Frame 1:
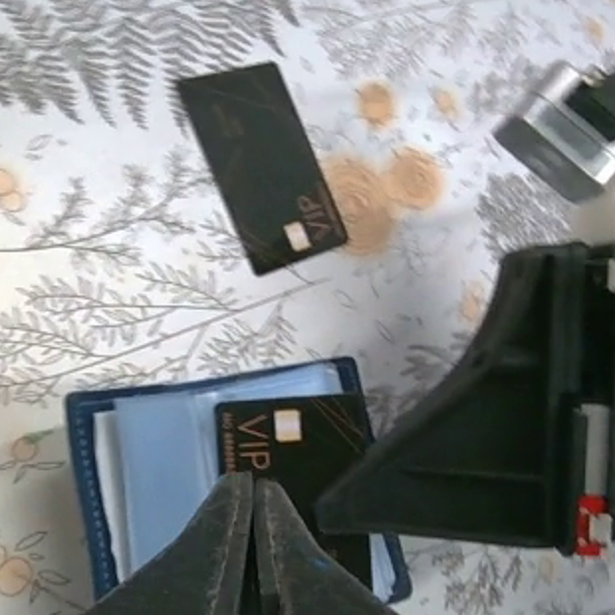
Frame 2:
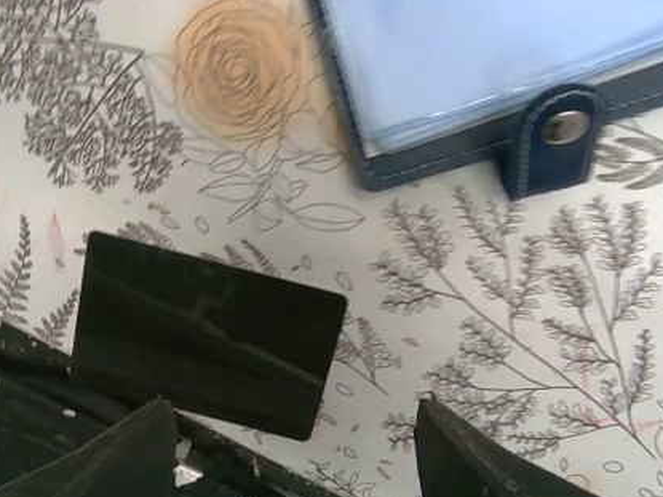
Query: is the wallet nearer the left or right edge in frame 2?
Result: Right
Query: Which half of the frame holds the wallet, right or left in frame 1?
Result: Left
